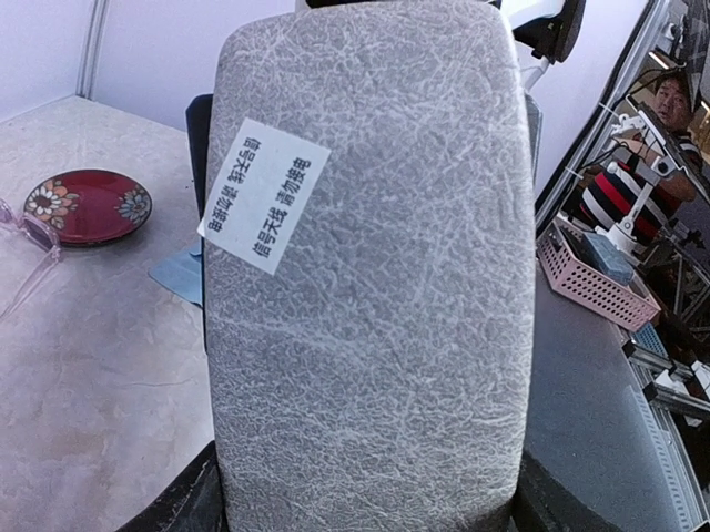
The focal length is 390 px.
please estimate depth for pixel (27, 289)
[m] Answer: 0.276 m
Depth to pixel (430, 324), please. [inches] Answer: 2.7 in
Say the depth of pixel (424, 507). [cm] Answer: 6.7 cm
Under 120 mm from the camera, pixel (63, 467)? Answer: no
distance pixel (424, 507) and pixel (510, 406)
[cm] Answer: 2.7 cm
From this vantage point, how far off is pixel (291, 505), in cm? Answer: 7.1 cm
